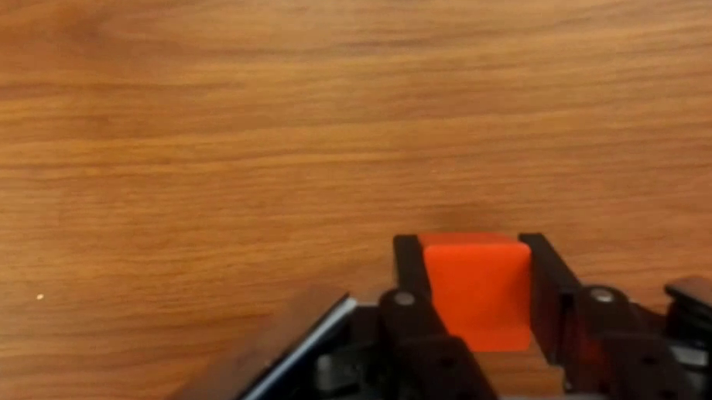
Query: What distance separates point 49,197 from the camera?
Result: That's 26.8 cm.
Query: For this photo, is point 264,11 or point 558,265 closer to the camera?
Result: Point 558,265 is the nearer one.
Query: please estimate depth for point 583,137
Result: The camera is 24.1 cm from point 583,137.
